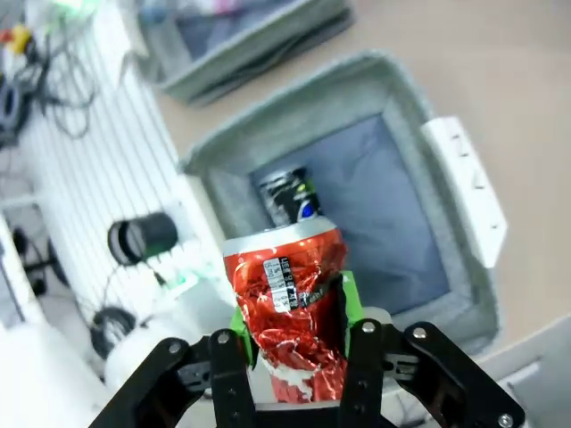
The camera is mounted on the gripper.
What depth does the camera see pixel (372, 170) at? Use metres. around 0.330 metres
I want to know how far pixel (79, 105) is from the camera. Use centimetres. around 56.7 centimetres
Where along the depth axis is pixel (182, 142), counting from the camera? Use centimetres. around 37.9 centimetres
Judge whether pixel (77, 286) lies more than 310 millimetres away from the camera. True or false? true
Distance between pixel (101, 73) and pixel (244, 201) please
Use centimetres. around 47.8 centimetres
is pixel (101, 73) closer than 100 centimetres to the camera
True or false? true
